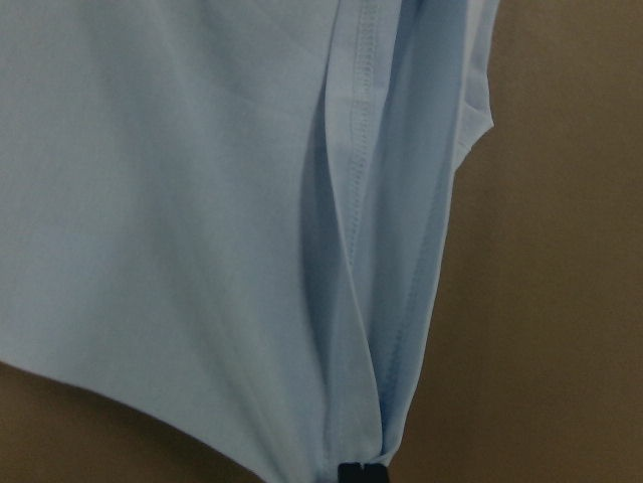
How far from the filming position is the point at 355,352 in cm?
17.0

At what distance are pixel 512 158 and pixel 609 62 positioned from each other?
8.0 cm

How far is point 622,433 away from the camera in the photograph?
0.731 ft

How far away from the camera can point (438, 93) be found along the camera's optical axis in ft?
0.67

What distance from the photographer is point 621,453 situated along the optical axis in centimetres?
22.2

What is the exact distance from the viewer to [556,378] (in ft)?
0.72

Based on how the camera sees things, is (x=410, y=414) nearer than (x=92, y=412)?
No

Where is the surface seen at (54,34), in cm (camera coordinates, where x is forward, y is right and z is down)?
(18.4, -10.6, -8.2)

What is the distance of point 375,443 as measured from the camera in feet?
0.52

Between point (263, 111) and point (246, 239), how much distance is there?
2.21 inches

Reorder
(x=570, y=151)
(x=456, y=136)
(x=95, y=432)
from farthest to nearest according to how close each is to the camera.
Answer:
1. (x=570, y=151)
2. (x=456, y=136)
3. (x=95, y=432)

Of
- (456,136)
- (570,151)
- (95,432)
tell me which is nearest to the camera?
(95,432)

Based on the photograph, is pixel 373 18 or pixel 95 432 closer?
pixel 95 432

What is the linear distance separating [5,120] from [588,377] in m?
0.28

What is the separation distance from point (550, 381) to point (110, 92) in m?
0.23

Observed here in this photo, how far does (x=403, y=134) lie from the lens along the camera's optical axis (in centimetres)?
19.9

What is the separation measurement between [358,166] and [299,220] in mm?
34

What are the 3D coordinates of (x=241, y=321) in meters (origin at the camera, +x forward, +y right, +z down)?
(0.179, -0.031, 0.031)

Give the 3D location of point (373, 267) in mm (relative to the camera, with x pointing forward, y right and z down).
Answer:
(185, 20, 11)

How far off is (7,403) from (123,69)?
136mm

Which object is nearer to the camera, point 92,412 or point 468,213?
point 92,412

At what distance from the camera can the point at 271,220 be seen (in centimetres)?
19.2

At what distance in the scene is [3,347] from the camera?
171 mm
